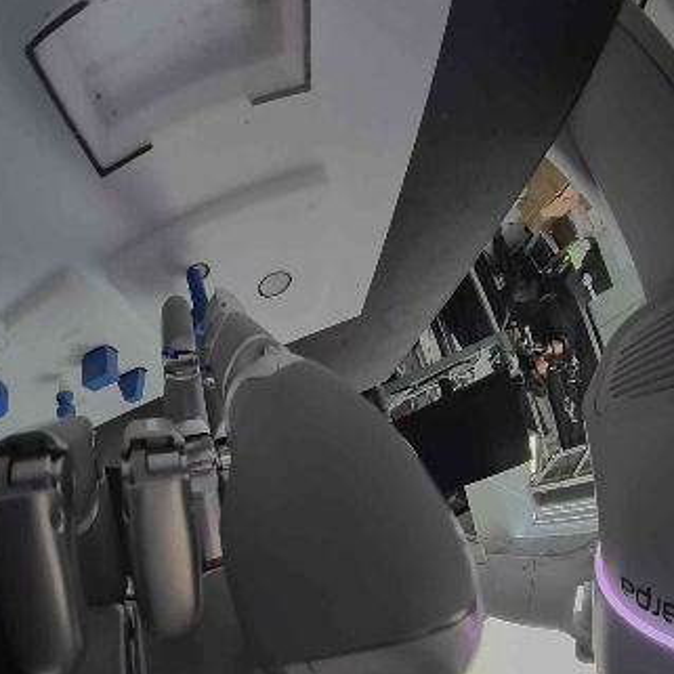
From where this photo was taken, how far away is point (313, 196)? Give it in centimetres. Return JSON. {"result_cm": 14}
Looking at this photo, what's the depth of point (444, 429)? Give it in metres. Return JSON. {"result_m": 1.34}
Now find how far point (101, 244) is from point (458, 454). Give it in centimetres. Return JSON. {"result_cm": 147}
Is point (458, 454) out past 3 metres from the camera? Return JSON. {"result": false}
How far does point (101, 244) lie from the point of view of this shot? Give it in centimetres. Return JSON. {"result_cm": 9}
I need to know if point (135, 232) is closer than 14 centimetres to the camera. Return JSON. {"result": true}
